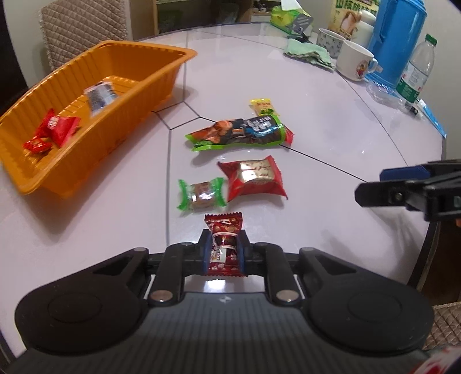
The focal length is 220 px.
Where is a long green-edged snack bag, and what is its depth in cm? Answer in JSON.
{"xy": [236, 134], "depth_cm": 23.2}
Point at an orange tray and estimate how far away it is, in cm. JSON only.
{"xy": [95, 138], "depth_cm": 18.6}
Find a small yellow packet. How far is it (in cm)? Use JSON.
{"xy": [261, 107], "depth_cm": 27.7}
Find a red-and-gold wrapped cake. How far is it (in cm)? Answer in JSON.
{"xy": [255, 178], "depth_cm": 18.9}
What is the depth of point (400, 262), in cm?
17.9
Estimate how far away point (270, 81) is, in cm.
34.7
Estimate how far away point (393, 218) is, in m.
0.212
